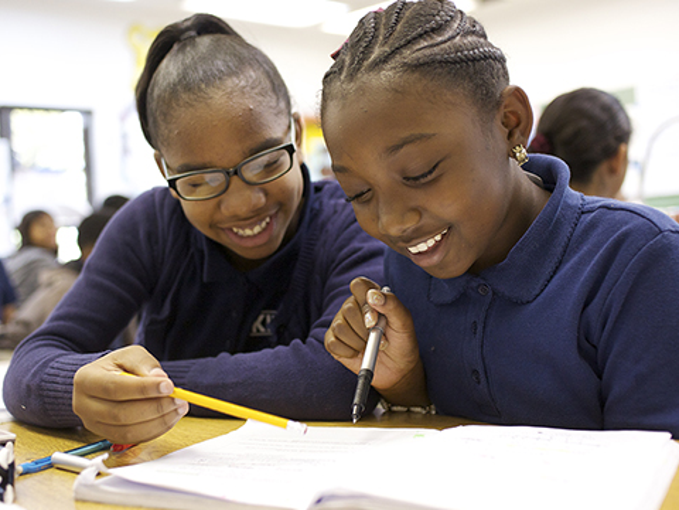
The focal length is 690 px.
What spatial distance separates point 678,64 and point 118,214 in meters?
6.32

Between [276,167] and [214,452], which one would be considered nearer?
[214,452]

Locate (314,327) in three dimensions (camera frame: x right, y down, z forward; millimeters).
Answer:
(-39, 112, 1059)

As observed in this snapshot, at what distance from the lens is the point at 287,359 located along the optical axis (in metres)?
0.99

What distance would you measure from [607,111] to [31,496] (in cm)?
187

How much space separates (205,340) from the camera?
1261mm

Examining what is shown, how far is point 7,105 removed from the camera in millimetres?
6149

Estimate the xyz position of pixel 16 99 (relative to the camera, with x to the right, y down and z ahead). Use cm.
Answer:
(-296, -142, 618)

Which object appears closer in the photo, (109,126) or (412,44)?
(412,44)

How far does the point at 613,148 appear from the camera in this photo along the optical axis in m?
2.02

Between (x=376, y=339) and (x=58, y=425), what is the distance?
18.4 inches

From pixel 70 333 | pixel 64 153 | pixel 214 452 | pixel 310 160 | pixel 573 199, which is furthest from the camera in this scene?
pixel 310 160

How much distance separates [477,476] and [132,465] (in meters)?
0.37

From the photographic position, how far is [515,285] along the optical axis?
92 centimetres

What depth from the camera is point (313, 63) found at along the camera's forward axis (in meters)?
7.99

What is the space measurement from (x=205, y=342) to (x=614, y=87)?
6433mm

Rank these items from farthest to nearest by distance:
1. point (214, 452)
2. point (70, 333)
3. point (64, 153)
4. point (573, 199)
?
1. point (64, 153)
2. point (70, 333)
3. point (573, 199)
4. point (214, 452)

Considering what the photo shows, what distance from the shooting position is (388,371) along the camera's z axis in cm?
97

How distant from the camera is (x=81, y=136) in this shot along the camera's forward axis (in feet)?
21.6

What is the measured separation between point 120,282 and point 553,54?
6964 mm

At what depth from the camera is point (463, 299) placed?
1.00 m

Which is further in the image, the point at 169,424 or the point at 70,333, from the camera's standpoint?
the point at 70,333

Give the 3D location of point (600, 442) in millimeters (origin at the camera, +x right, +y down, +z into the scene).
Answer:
(236, 170, 631)
